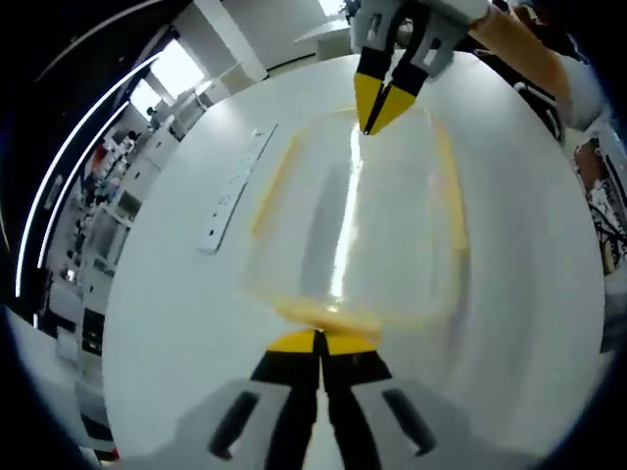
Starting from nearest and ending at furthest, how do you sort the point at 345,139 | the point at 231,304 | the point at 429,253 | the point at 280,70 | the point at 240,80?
the point at 429,253, the point at 231,304, the point at 345,139, the point at 240,80, the point at 280,70

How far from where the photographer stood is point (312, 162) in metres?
0.28

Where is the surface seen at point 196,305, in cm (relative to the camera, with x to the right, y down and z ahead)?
(-17.0, 9.8, 24.1)

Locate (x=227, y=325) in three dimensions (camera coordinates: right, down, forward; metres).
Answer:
(-0.106, 0.106, 0.210)

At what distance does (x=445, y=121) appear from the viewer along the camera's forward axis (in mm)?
231

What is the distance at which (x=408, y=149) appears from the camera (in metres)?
0.23

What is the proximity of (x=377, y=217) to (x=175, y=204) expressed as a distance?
1.496ft

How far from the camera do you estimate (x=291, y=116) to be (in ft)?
1.25

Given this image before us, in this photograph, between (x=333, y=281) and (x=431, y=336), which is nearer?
(x=431, y=336)

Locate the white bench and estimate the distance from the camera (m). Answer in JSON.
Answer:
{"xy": [176, 324], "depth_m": 0.241}

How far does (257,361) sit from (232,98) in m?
0.96

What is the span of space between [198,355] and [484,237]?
358mm

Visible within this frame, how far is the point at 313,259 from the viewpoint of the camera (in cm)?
21.0

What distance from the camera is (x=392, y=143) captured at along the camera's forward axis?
0.803 ft

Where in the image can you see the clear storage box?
(353, 225)

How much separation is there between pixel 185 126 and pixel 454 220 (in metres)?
2.70

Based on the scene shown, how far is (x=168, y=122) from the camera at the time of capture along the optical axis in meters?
1.87

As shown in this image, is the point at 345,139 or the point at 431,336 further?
the point at 345,139

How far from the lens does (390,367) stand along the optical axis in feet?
0.45
